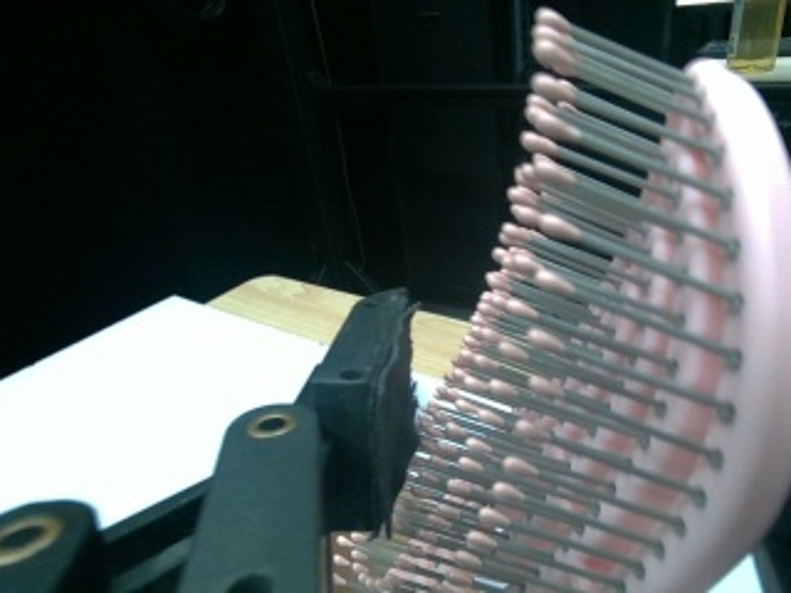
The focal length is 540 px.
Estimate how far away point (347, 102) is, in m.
1.204
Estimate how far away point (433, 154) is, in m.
1.350
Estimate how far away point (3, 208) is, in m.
0.923
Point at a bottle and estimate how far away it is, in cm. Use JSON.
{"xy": [757, 28], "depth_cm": 93.2}
